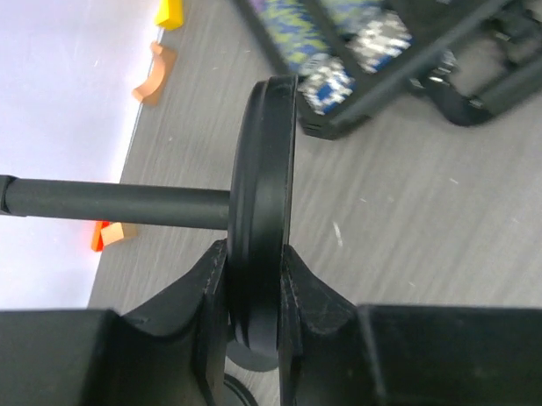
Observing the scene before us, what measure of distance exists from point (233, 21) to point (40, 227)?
373 millimetres

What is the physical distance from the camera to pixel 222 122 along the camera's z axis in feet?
1.461

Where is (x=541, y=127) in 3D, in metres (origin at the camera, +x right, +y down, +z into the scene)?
(0.201, -0.056, 0.287)

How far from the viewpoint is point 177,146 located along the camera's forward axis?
0.488 metres

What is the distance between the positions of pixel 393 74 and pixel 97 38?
14.22 inches

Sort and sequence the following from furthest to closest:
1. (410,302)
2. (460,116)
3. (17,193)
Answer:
(410,302), (460,116), (17,193)

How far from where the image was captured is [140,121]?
524 millimetres

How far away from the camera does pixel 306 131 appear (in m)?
0.331

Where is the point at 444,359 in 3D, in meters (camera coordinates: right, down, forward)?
(0.015, 0.013, 0.032)

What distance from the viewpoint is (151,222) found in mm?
160

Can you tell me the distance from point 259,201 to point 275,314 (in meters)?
0.036

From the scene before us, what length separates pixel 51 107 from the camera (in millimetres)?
447

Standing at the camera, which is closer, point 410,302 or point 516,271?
point 516,271

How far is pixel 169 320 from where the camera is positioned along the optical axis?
0.236ft

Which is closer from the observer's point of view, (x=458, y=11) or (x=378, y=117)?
(x=458, y=11)

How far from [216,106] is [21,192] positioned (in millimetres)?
310

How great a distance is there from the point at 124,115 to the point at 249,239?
1.577ft

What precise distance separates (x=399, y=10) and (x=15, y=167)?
0.447 metres

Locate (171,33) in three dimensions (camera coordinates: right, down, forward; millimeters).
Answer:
(-128, -219, 483)

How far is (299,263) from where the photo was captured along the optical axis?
117 millimetres

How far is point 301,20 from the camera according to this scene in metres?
0.316

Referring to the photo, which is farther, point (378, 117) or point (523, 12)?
point (378, 117)

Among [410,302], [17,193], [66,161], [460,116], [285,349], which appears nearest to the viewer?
[285,349]
